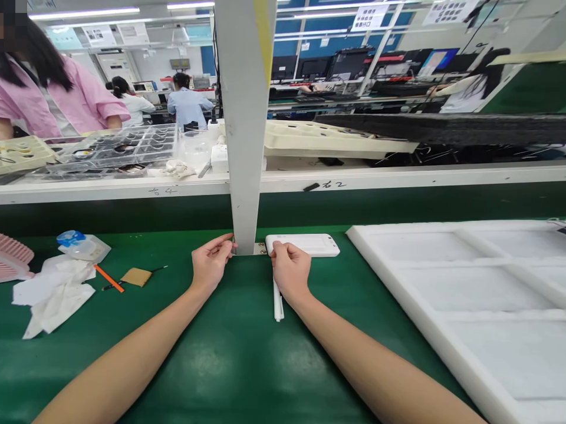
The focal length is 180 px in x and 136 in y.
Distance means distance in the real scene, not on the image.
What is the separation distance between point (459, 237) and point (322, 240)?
304 millimetres

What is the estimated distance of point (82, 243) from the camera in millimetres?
274

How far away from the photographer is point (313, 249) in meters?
0.428

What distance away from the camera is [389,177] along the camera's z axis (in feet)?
1.172

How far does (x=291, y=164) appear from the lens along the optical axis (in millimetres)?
370

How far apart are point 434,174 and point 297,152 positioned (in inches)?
9.39

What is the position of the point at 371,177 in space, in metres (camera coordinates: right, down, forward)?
(0.132, -0.074, 0.349)

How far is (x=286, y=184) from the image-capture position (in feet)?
1.000

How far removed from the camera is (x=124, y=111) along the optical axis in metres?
0.744

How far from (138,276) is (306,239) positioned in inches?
14.86

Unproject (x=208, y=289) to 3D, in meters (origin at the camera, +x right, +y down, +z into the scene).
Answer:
(-0.126, 0.175, 0.295)

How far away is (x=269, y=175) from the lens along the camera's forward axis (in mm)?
296

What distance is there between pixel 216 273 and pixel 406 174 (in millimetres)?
379

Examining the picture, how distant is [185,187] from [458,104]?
3.672 metres

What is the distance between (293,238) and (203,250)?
0.208 metres

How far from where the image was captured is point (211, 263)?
11.84 inches

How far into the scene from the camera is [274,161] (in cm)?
37.5

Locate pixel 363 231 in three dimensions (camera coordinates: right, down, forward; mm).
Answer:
(172, 57, 492)
